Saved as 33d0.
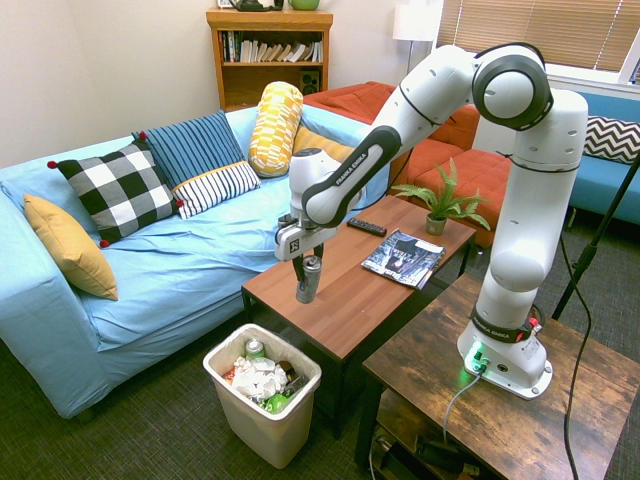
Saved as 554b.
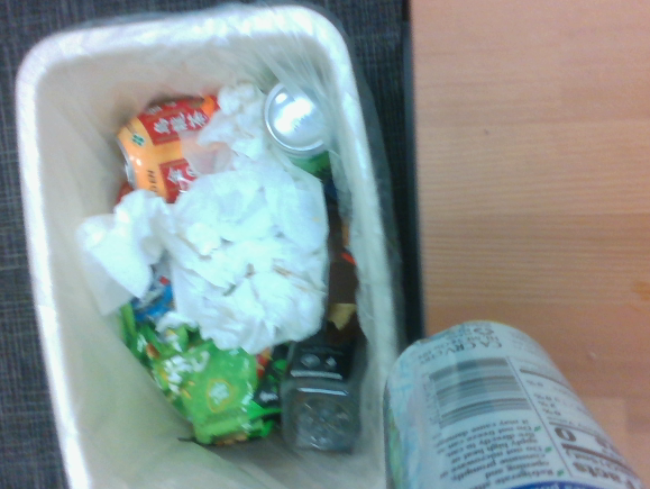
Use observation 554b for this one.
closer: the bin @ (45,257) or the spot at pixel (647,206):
The spot at pixel (647,206)
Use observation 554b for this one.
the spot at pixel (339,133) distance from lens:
42.1 centimetres
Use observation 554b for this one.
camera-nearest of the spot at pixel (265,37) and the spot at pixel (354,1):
The spot at pixel (265,37)
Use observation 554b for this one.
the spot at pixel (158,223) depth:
48.5 centimetres
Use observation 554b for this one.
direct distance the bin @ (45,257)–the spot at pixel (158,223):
8.1 centimetres
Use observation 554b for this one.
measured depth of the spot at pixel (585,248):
32.9 centimetres
